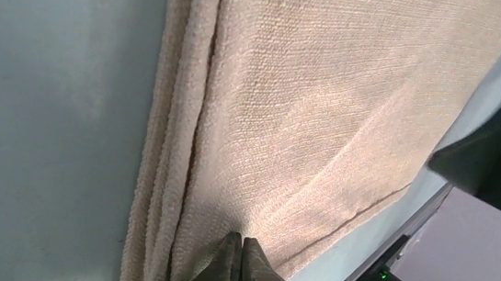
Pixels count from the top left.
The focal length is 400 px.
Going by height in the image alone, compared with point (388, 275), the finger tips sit higher.
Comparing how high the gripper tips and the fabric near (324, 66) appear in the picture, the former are lower.
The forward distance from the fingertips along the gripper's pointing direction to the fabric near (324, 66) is 0.030 m.
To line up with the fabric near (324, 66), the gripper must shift right.
